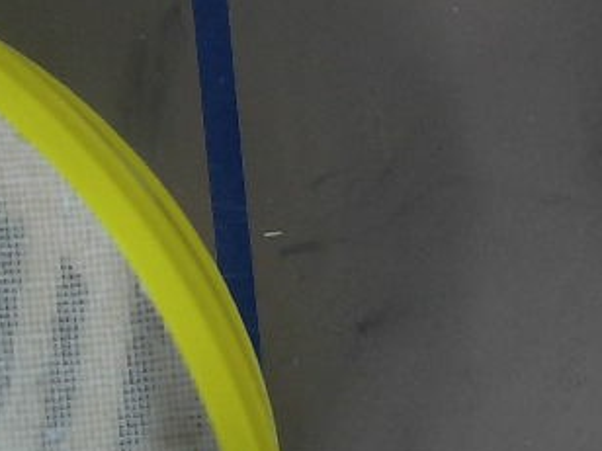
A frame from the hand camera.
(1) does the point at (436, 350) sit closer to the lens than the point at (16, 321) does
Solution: No.
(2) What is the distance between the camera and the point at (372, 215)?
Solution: 10.5 inches.
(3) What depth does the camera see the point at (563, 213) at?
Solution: 10.8 inches.
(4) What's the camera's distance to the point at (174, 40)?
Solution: 10.1 inches.
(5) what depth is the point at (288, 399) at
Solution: 10.4 inches.
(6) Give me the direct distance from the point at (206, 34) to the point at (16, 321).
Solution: 3.9 inches.
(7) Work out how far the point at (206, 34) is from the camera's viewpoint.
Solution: 10.1 inches.
